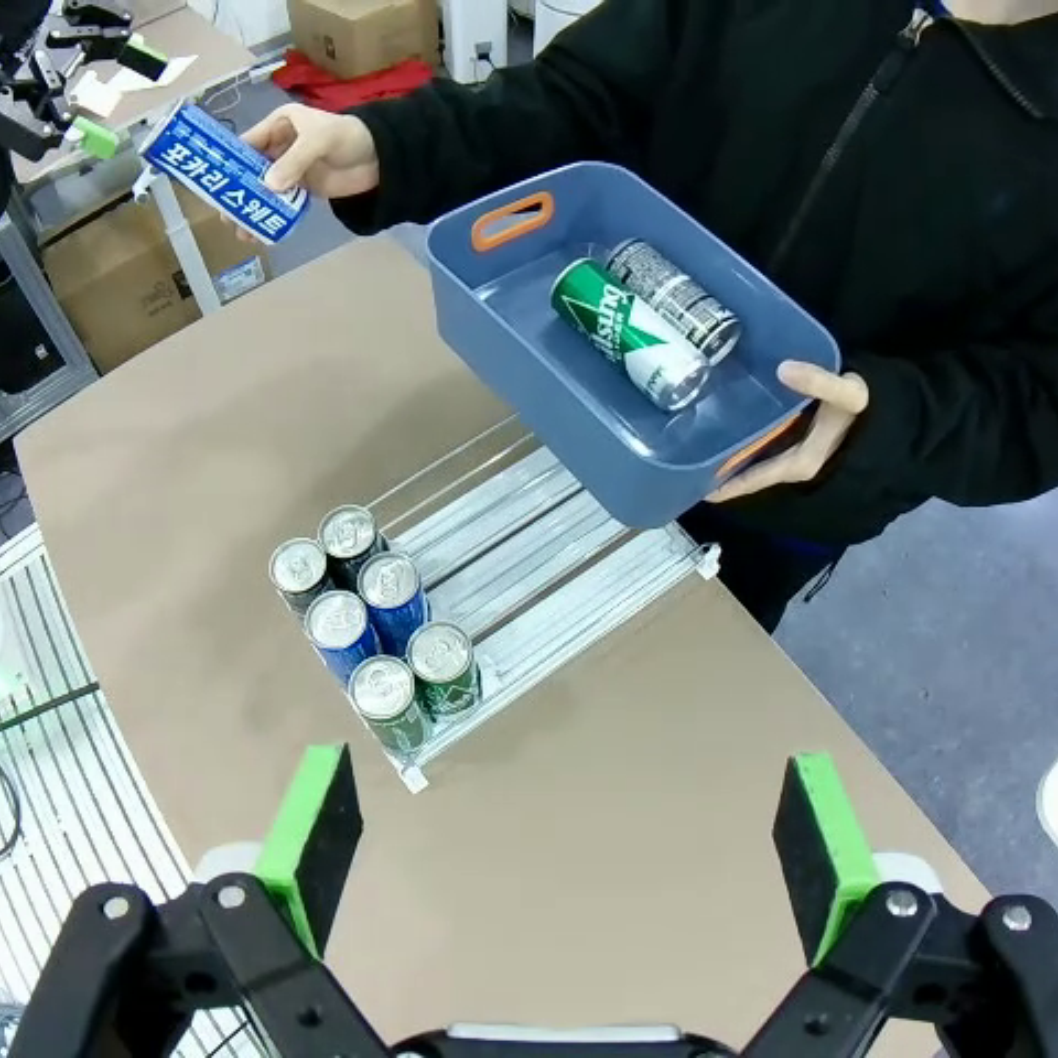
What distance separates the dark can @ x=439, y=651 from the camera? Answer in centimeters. 61.9
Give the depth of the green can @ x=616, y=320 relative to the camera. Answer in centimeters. 57.0
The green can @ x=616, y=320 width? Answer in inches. 2.0
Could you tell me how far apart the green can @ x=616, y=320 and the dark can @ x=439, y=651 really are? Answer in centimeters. 28.8
